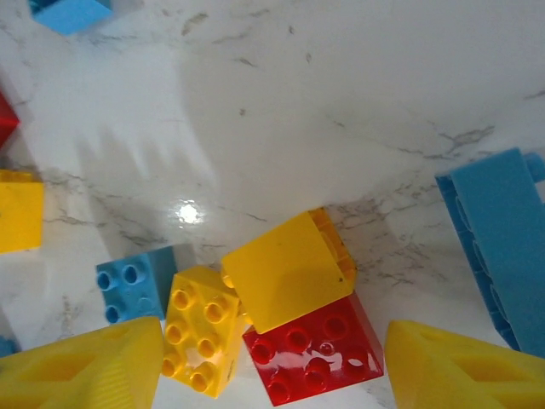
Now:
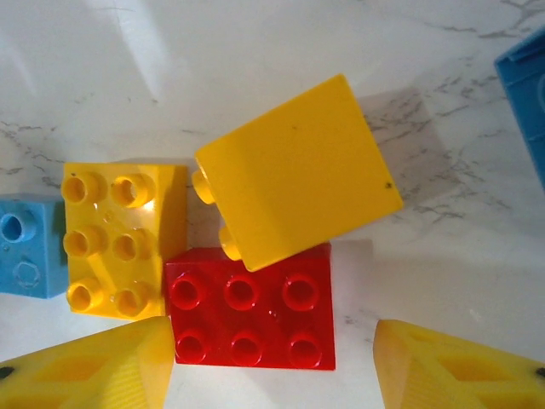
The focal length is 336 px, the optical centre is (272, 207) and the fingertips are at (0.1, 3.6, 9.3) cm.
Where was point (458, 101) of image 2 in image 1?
[410, 201]
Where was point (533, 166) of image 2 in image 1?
[463, 251]
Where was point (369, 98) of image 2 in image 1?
[347, 193]
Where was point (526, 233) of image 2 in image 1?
[459, 298]
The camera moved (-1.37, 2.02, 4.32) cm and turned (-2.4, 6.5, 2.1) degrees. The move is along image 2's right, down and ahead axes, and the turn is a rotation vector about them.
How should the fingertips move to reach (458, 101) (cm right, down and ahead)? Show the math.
Same point in image 1: (410, 201)
Lens distortion: small
Corrected for the turn = (410, 201) rotated by (2.4, -6.5, -2.1) degrees = (367, 183)
Parallax in x = 367 - 458 = -91 px
Pixels from centre = 367 - 272 = 95 px
Depth = (focal length · move right - pixels from centre · move ahead) / parallax = (336 · (-1.37) - 95 · 4.32) / (-91) = (-460.32 - 410.4) / (-91) = -870.72 / (-91) = 9.6 cm
Right of the camera = (x - centre x) · depth / focal length = (458 - 272) · 9.6 / 336 = 5.3 cm
Down from the camera = (y - centre y) · depth / focal length = (101 - 207) · 9.6 / 336 = -3.0 cm
Offset = (right, down, depth) - fingertips = (5.3, -3.0, 9.6) - (0.1, 3.6, 9.3) = (5.2, -6.6, 0.3) cm
Would closing now pinch that exact spot? no
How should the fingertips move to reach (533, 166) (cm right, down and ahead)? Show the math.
Same point in image 1: (463, 251)
Lens distortion: small
Corrected for the turn = (463, 251) rotated by (2.4, -6.5, -2.1) degrees = (416, 229)
Parallax in x = 416 - 533 = -117 px
Pixels from centre = 416 - 272 = 144 px
Depth = (focal length · move right - pixels from centre · move ahead) / parallax = (336 · (-1.37) - 144 · 4.32) / (-117) = (-460.32 - 622.08) / (-117) = -1082.4 / (-117) = 9.3 cm
Right of the camera = (x - centre x) · depth / focal length = (533 - 272) · 9.3 / 336 = 7.2 cm
Down from the camera = (y - centre y) · depth / focal length = (166 - 207) · 9.3 / 336 = -1.1 cm
Offset = (right, down, depth) - fingertips = (7.2, -1.1, 9.3) - (0.1, 3.6, 9.3) = (7.1, -4.7, 0.0) cm
Would closing now pinch that exact spot? no
